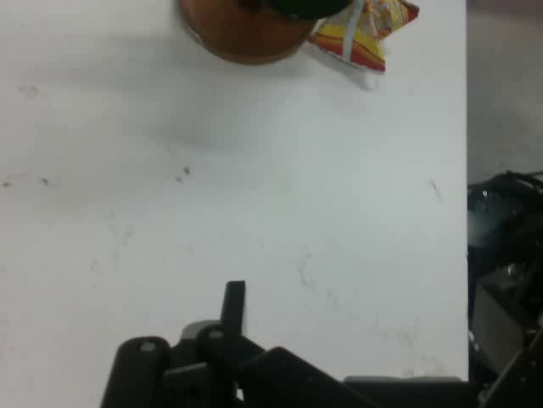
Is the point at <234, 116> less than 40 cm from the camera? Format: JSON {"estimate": false}
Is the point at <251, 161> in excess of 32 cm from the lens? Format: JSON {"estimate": true}
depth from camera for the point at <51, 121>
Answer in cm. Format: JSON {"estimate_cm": 50.0}
